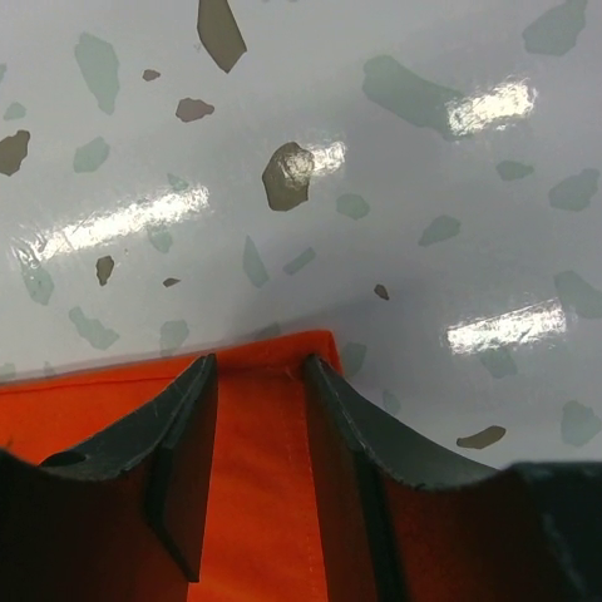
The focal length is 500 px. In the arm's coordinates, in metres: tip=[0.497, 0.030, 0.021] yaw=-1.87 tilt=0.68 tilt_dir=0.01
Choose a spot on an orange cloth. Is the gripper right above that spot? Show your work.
Orange cloth: pixel (261, 554)
Spot straight below the gripper: (265, 360)
Offset right in the picture: about -0.002 m
Offset up in the picture: about -0.074 m
Picture right, in the arm's axes = (cos(yaw), sin(yaw)) = (cos(-1.87), sin(-1.87)) = (-0.295, -0.956)
Picture up, in the arm's axes = (-sin(yaw), cos(yaw)) = (0.956, -0.295)
Move = offset right * picture right + offset up * picture up = -0.002 * (-0.295, -0.956) + (-0.074) * (0.956, -0.295) = (-0.070, 0.024) m
Goal = tip + move = (0.497, 0.030) + (-0.070, 0.024) = (0.427, 0.054) m
Length of the move = sqrt((-0.070)^2 + 0.024^2) = 0.074 m
Lined up (within 0.02 m)? 0.074 >= 0.02, so no
